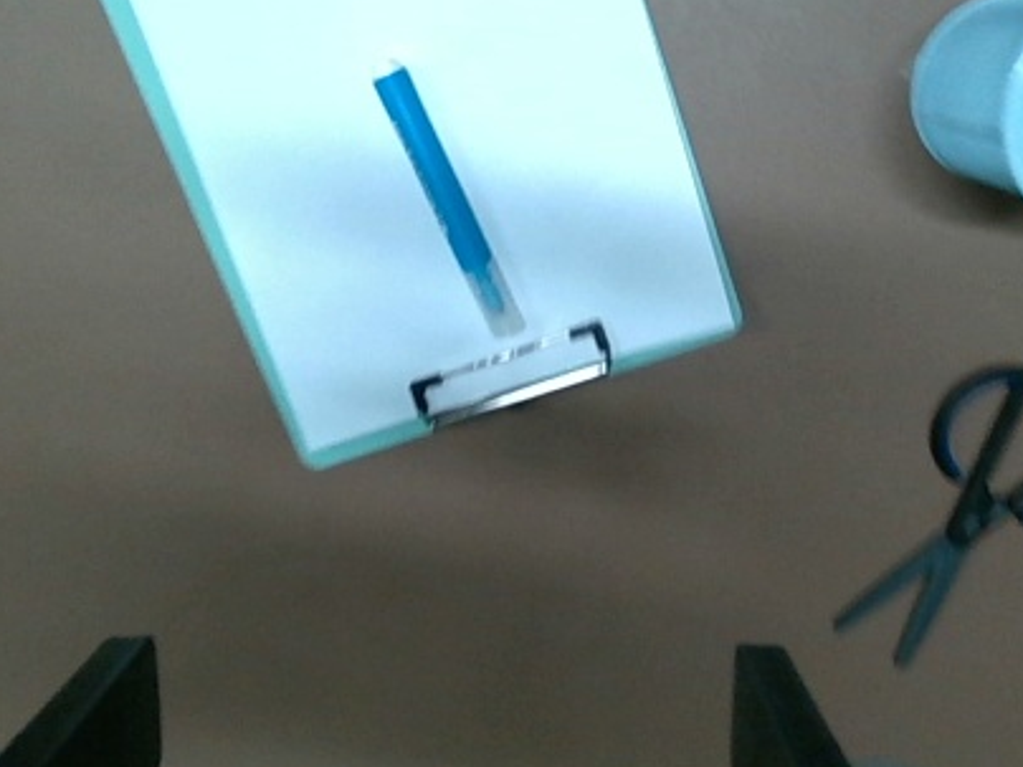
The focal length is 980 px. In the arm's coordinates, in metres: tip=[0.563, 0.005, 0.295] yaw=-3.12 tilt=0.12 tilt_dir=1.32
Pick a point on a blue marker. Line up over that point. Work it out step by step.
Blue marker: pixel (398, 94)
Spot straight below the gripper: (509, 295)
Error right in the image ≈ -0.046 m
Error up in the image ≈ 0.090 m
Image right, in the arm's axes = (cos(yaw), sin(yaw)) = (cos(-3.12), sin(-3.12)) = (-1.000, -0.022)
Image up, in the arm's axes = (-sin(yaw), cos(yaw)) = (0.022, -1.000)
Move = error right * image right + error up * image up = -0.046 * (-1.000, -0.022) + 0.090 * (0.022, -1.000) = (0.048, -0.089) m
Goal = tip + move = (0.563, 0.005) + (0.048, -0.089) = (0.611, -0.084) m
Length of the move = sqrt(0.048^2 + (-0.089)^2) = 0.101 m
Lined up before the move (within 0.02 m)? 0.101 >= 0.02, so no
